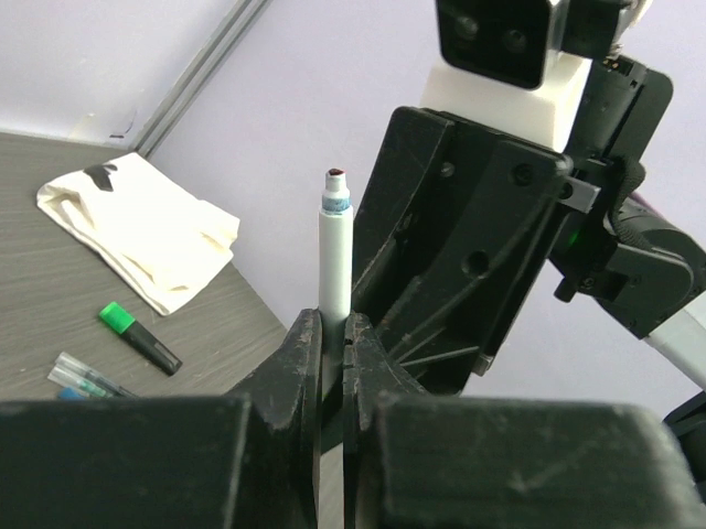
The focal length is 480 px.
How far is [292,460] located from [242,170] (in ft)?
2.686

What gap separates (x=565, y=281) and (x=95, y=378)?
42.3cm

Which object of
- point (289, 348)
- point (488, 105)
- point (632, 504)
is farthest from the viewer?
point (488, 105)

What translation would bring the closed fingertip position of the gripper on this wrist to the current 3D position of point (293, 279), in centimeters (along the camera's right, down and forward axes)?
(-9.5, 0.7, 66.7)

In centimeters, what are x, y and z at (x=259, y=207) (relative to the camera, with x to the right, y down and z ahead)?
(-16.2, -9.8, 82.1)

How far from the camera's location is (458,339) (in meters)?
0.183

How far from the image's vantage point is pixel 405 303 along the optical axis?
6.18 inches

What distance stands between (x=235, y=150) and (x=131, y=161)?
0.566 feet

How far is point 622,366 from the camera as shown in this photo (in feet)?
2.221

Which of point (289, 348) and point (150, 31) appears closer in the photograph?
point (289, 348)

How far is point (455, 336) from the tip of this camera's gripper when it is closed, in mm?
58

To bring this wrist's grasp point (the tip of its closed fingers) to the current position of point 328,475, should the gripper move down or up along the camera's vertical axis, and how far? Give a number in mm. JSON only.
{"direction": "down", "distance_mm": 27}

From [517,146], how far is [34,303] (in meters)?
0.487

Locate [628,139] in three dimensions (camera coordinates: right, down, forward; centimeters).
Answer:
(13.4, -6.1, 23.5)

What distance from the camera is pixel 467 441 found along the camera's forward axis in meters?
0.033

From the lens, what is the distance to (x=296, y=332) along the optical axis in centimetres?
12.3

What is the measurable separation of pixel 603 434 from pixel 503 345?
72.8 cm

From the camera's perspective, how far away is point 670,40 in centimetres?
62.4

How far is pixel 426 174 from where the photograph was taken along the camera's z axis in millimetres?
170

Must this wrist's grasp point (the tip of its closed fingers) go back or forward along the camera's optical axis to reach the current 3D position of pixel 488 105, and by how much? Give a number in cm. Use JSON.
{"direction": "forward", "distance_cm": 2.7}

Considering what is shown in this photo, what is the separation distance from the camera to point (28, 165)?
59.2 cm

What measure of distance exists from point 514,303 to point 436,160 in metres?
0.066

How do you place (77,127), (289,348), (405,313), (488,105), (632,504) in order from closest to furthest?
(632,504), (289,348), (405,313), (488,105), (77,127)

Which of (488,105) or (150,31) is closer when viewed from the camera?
(488,105)

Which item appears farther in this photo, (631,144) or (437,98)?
(631,144)

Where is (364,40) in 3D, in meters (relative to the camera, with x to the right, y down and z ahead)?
(0.017, -0.347, 0.737)

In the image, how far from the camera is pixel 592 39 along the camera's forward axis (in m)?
0.156
